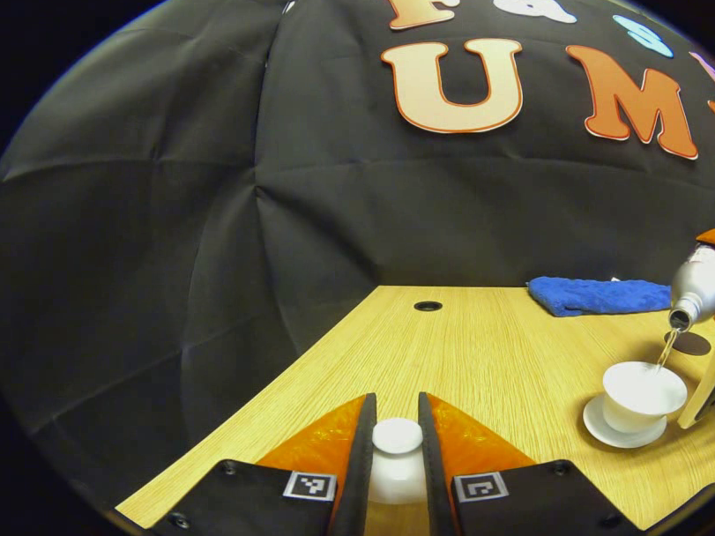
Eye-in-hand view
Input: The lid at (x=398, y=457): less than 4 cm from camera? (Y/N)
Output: N
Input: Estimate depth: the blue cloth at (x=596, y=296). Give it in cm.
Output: 39.2 cm
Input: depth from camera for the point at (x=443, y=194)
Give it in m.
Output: 0.583 m
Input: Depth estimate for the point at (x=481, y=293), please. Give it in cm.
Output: 60.1 cm
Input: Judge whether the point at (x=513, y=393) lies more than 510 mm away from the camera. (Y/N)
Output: N
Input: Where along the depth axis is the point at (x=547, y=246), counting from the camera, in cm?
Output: 52.9 cm
